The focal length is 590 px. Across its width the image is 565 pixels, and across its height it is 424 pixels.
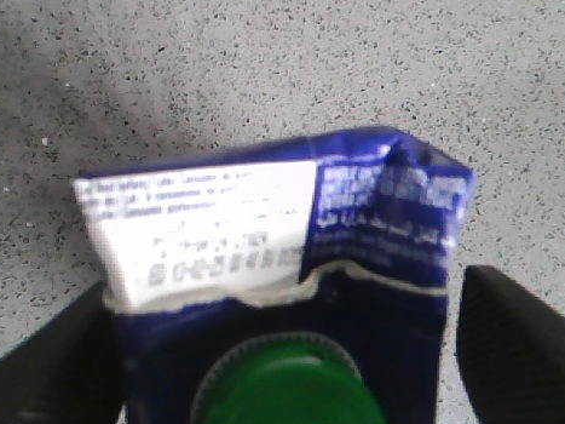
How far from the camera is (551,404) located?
7.9 cm

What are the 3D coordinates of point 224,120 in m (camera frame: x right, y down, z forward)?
(-0.031, -0.048, 0.311)

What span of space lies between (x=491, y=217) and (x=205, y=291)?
0.827 ft

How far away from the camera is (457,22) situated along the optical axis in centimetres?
32.8

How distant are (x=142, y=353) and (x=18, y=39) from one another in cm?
25.3

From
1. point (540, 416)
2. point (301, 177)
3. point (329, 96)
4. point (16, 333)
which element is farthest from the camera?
point (329, 96)

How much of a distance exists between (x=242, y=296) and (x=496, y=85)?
271 mm

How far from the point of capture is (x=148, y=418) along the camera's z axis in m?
0.106

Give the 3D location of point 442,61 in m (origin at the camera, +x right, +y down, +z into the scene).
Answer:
(0.090, -0.085, 0.326)

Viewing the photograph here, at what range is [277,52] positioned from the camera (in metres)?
0.317

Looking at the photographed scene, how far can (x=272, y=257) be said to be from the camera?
0.107m

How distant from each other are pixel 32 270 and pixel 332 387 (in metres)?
0.242

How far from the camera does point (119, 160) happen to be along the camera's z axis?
30.3cm

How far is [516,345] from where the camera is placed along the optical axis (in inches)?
3.55

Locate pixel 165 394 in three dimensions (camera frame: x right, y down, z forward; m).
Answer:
(-0.020, 0.031, 0.106)

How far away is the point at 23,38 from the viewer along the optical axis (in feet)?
0.995

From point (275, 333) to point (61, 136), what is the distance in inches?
9.16

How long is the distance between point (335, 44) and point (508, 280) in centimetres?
24.1

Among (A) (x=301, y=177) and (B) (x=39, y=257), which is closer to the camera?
(A) (x=301, y=177)

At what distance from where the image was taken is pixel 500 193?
32.3 centimetres

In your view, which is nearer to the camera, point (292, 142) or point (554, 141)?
point (292, 142)

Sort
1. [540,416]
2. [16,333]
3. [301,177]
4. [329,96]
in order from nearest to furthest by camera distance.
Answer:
[540,416] < [301,177] < [16,333] < [329,96]

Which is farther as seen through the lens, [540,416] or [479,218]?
[479,218]
